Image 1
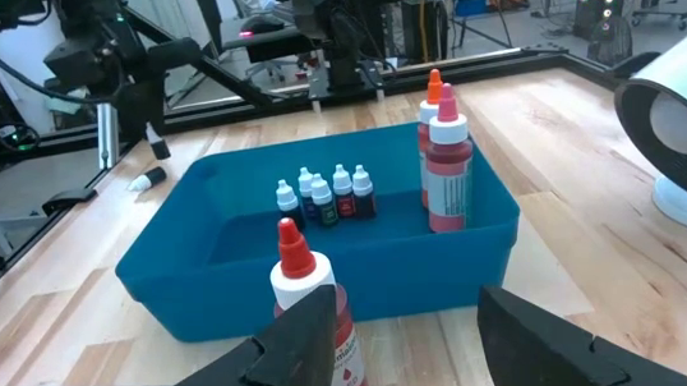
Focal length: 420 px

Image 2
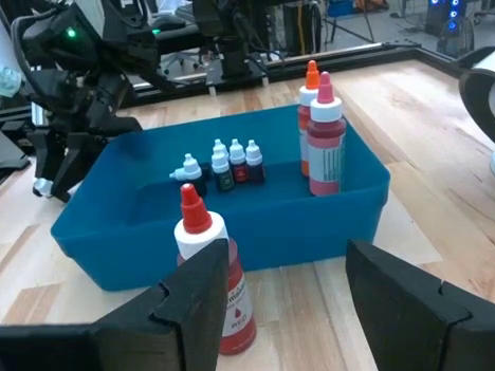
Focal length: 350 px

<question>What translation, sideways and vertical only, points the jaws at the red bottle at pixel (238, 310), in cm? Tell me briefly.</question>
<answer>Adjust 2.1 cm left and 8.2 cm down.</answer>
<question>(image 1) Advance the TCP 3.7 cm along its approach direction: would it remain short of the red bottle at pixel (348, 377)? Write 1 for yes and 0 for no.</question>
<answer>1</answer>
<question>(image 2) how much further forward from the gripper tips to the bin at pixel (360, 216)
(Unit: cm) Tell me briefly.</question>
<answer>13.3 cm in the pointing direction.</answer>
